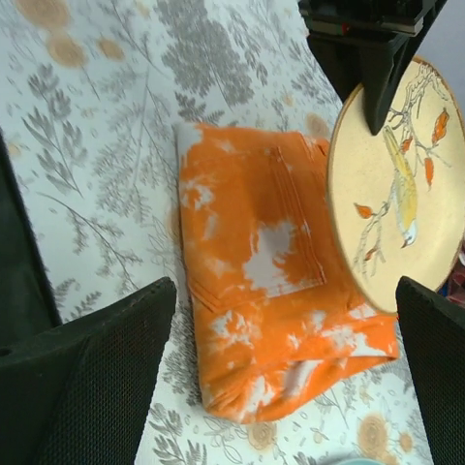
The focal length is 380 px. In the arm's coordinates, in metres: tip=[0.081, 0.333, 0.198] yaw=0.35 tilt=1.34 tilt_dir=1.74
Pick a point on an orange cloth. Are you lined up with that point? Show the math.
Orange cloth: at (259, 281)
Going straight down, the gripper lands at: (140, 338)
Offset right in the image ~ 0.084 m
Offset up in the image ~ 0.052 m
Image right, in the arm's axes = (cos(yaw), sin(yaw)) = (cos(0.35), sin(0.35)) = (0.939, 0.343)
Image up, in the arm's axes = (-sin(yaw), cos(yaw)) = (-0.343, 0.939)
Move = offset right * image right + offset up * image up = 0.084 * (0.939, 0.343) + 0.052 * (-0.343, 0.939) = (0.061, 0.078) m
New position = tip + move = (0.081, 0.333) + (0.061, 0.078) = (0.142, 0.411) m
Distance to move = sqrt(0.061**2 + 0.078**2) = 0.099 m
Lined up (within 0.02 m)? 0.099 >= 0.02, so no
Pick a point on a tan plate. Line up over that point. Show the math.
Tan plate: at (399, 185)
Going straight down, the gripper lands at: (140, 338)
Offset right in the image ~ 0.150 m
Offset up in the image ~ 0.122 m
Image right, in the arm's axes = (cos(yaw), sin(yaw)) = (cos(0.35), sin(0.35)) = (0.939, 0.343)
Image up, in the arm's axes = (-sin(yaw), cos(yaw)) = (-0.343, 0.939)
Move = offset right * image right + offset up * image up = 0.150 * (0.939, 0.343) + 0.122 * (-0.343, 0.939) = (0.099, 0.166) m
New position = tip + move = (0.081, 0.333) + (0.099, 0.166) = (0.180, 0.499) m
Distance to move = sqrt(0.099**2 + 0.166**2) = 0.193 m
Lined up already (within 0.02 m)? 0.193 >= 0.02, so no
